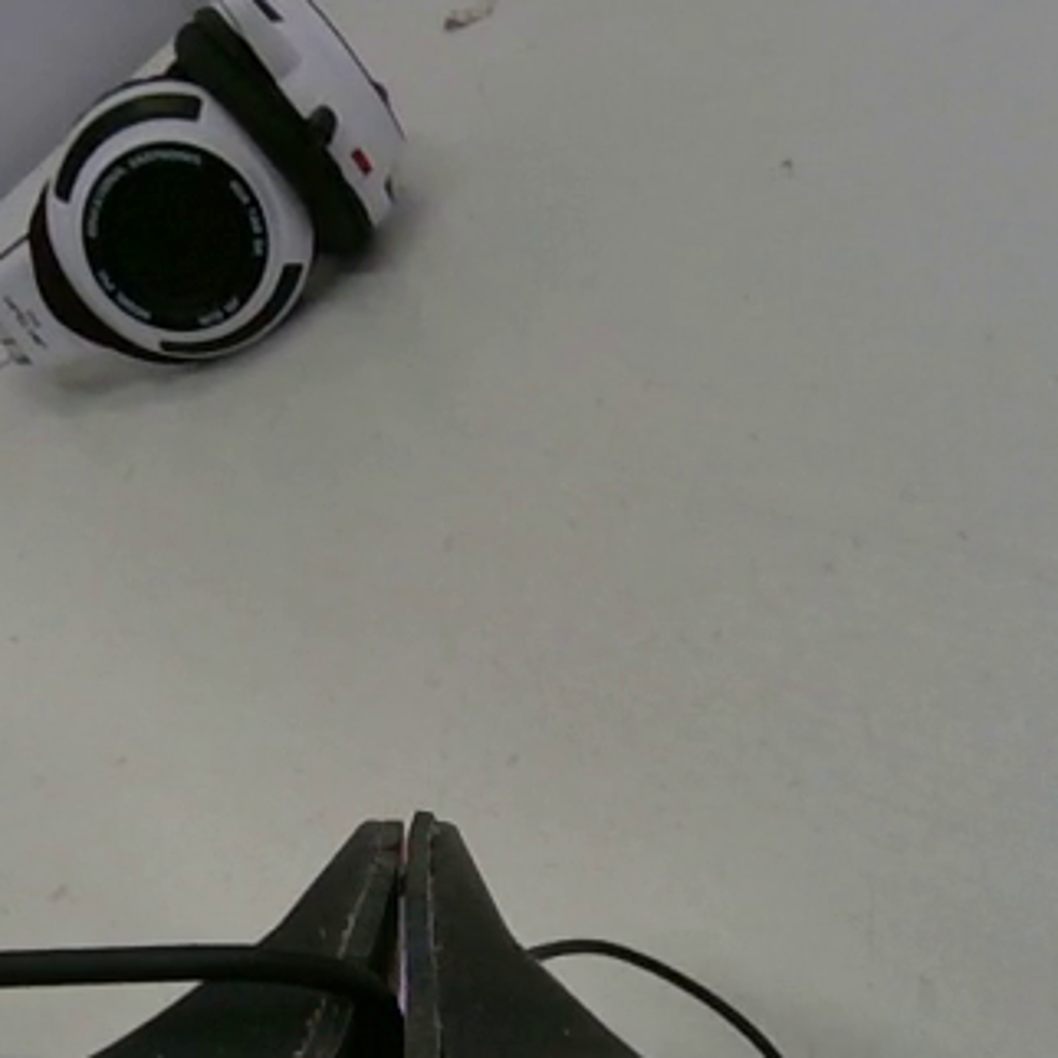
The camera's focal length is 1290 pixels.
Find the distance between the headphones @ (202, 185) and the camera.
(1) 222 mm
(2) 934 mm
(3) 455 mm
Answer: 3
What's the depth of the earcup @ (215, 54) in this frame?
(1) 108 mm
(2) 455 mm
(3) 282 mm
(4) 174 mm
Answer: 2
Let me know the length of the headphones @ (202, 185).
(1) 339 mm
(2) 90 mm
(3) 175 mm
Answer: 3
